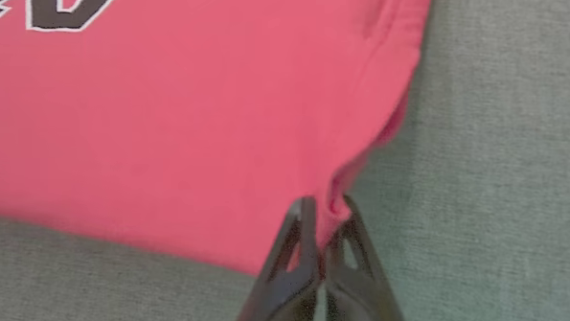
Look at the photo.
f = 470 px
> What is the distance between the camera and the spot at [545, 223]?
roughly 0.164 m
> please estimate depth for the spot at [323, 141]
roughly 0.164 m
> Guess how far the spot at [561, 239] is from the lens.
roughly 0.161 m
